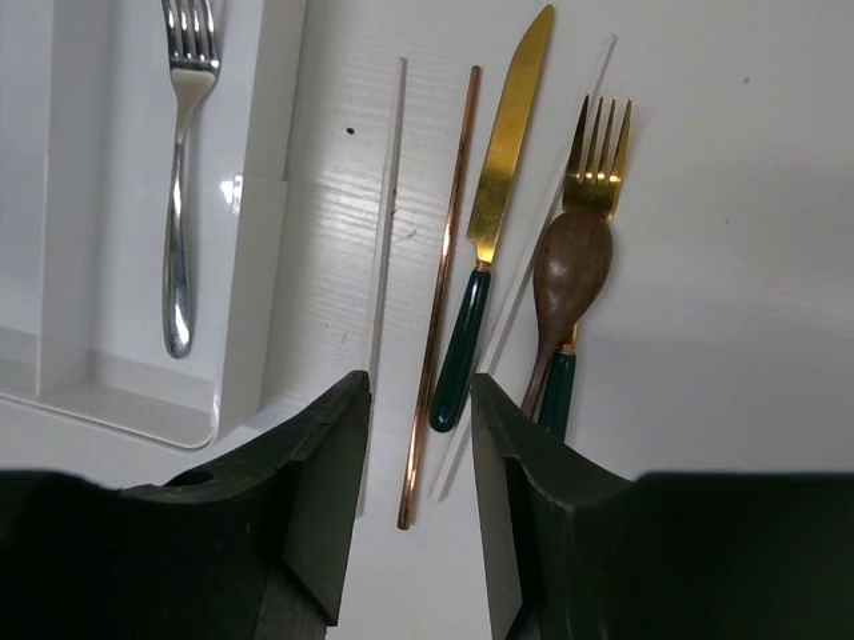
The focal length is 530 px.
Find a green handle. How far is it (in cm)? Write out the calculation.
Position in the image: (451, 387)
Endpoints: (438, 431), (486, 273)
Span in pixels = √((486 - 438)² + (431 - 273)²) = 165 px
True span ≈ 8.1 cm
Distance from the camera = focal length × true span / span in pixels = 530 × 8.1 / 165 = 26.0 cm
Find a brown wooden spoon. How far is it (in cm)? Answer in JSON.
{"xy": [574, 254], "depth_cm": 22.4}
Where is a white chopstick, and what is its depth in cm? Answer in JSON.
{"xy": [487, 363], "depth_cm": 25.1}
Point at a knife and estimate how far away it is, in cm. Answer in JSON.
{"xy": [523, 76], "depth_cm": 22.7}
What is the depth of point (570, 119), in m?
0.228
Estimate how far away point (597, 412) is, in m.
0.249
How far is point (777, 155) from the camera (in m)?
0.216
